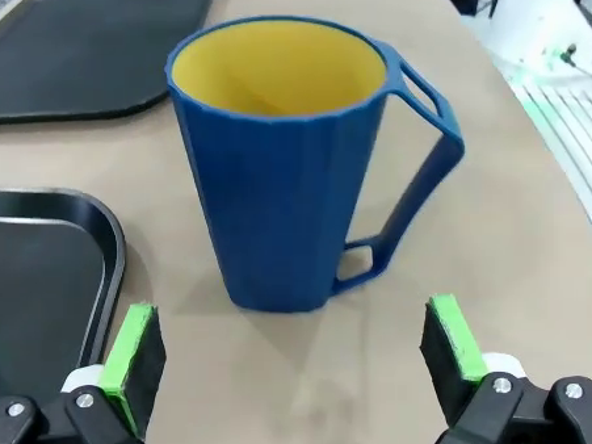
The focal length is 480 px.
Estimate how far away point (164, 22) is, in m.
0.460
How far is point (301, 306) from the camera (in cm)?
21.6
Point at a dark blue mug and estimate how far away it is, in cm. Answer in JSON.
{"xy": [281, 187], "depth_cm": 15.4}
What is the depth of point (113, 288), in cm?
20.9
